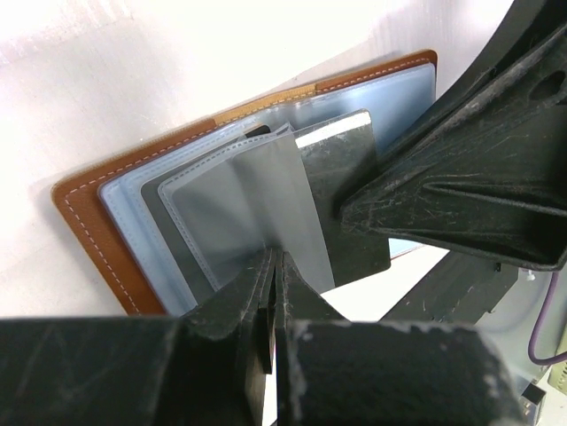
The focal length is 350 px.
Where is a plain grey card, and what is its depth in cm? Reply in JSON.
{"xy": [249, 204], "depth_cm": 13.4}
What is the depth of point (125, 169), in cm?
11.3
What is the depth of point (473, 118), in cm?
12.1
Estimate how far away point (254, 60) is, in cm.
13.0
